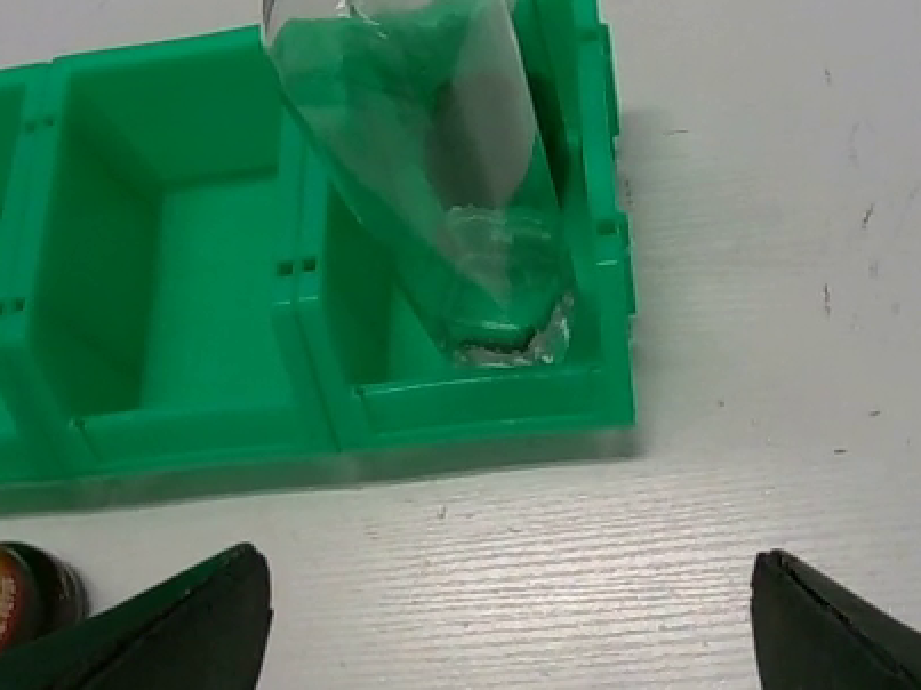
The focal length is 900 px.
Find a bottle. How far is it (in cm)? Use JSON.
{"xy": [391, 5], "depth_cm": 22.3}
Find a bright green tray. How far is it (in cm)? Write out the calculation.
Position in the image: (97, 268)
Endpoints: (190, 39), (235, 464)
Size in the image = sqrt((235 - 190)^2 + (464 - 39)^2) = 427 px
True size ≈ 18.4 cm
Depth = focal length * true size / size in the image = 900 * 18.4 / 427 = 38.8 cm
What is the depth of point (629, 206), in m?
0.41
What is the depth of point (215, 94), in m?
0.40
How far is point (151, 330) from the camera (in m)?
0.43
